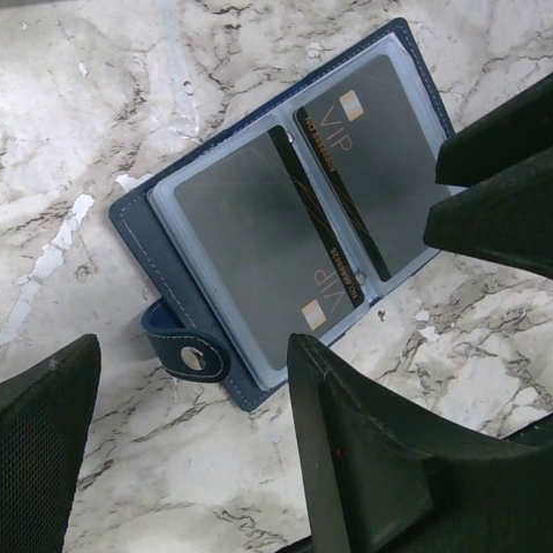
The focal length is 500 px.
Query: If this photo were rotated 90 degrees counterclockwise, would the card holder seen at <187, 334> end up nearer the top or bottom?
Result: bottom
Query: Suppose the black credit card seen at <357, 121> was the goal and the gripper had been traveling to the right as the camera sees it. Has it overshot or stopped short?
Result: stopped short
